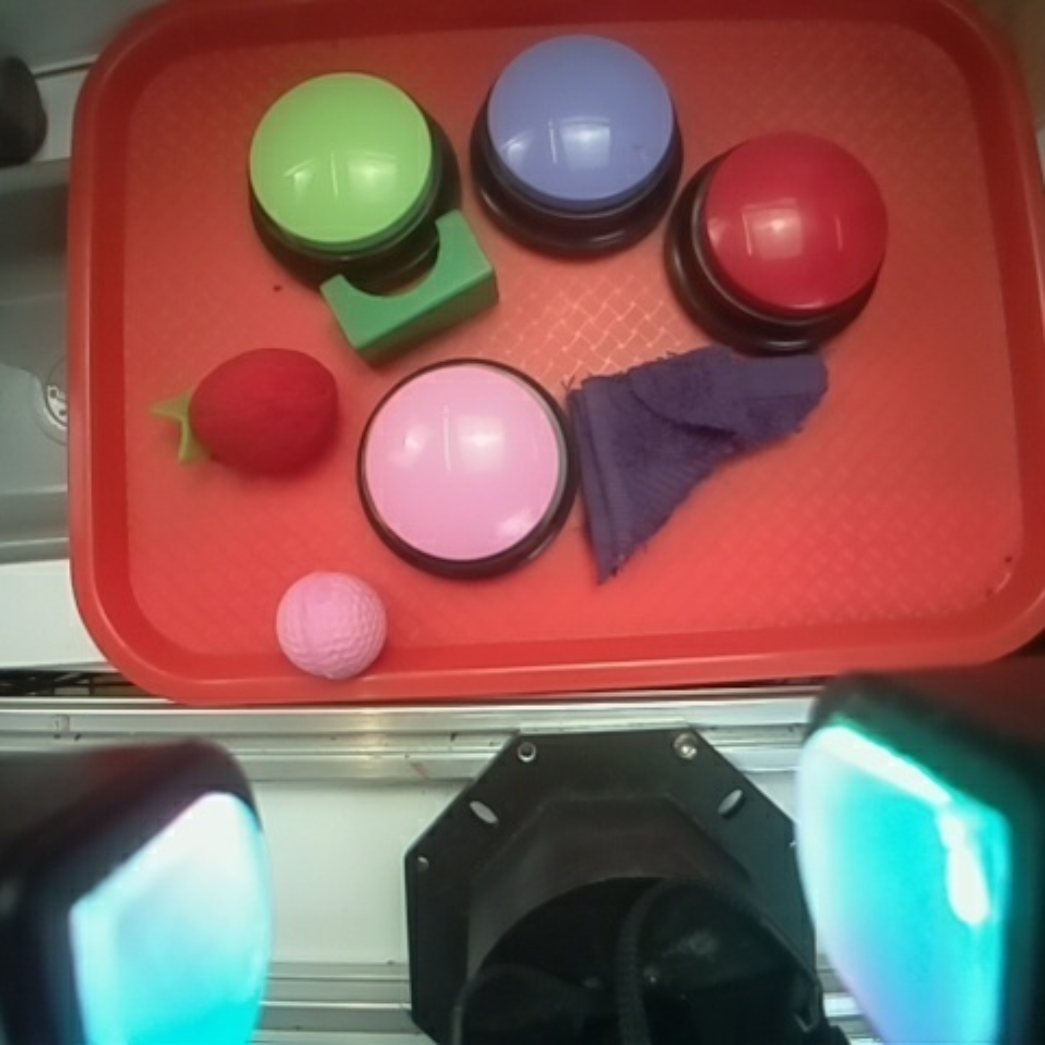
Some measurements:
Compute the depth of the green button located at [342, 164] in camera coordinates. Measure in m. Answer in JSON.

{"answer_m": 0.262}

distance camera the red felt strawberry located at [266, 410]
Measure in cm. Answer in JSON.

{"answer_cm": 26.1}

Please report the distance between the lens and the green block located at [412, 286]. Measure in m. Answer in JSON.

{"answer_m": 0.276}

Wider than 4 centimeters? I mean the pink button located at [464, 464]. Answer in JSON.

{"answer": true}

